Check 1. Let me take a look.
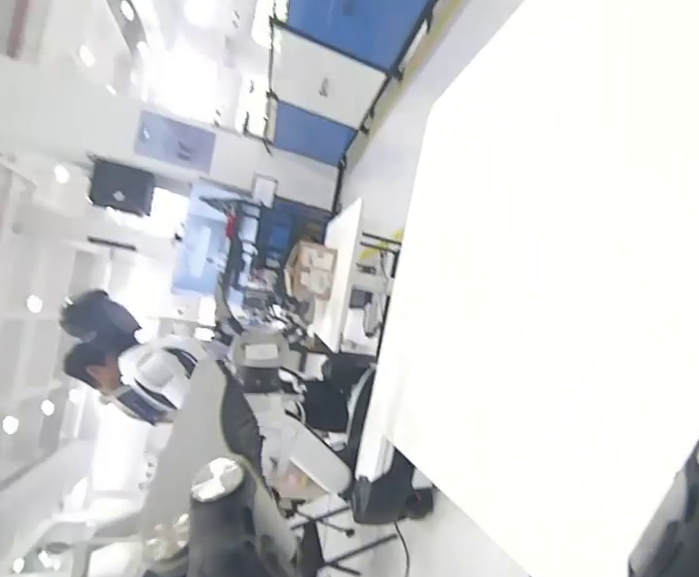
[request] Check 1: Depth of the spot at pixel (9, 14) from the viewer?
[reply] Seen from the camera, the spot at pixel (9, 14) lies at a depth of 4325 mm.
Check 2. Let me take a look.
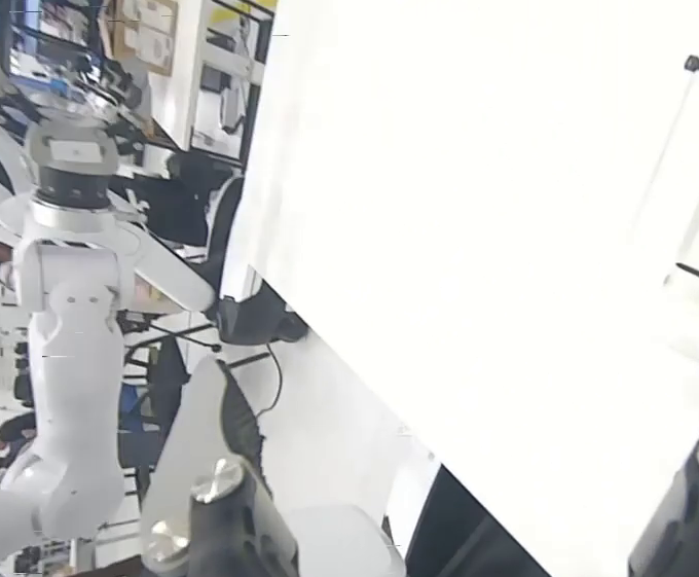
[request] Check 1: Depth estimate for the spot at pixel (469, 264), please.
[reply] The camera sees the spot at pixel (469, 264) at a depth of 569 mm.
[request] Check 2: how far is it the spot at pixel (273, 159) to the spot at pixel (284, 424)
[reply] In the real scene, the spot at pixel (273, 159) and the spot at pixel (284, 424) are separated by 2177 mm, point to point.
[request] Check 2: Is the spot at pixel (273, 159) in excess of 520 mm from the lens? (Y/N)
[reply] Y.
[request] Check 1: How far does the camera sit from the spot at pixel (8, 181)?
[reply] In camera coordinates, the spot at pixel (8, 181) has a depth of 4644 mm.
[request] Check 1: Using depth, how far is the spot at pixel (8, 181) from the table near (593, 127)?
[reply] Going straight from the spot at pixel (8, 181) to the table near (593, 127) covers 5067 mm.
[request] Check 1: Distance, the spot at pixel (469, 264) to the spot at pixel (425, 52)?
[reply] A string stretched from the spot at pixel (469, 264) to the spot at pixel (425, 52) would measure 3189 mm.
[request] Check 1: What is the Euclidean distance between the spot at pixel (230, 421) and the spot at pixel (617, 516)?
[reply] The distance separating the spot at pixel (230, 421) and the spot at pixel (617, 516) is roughly 256 mm.
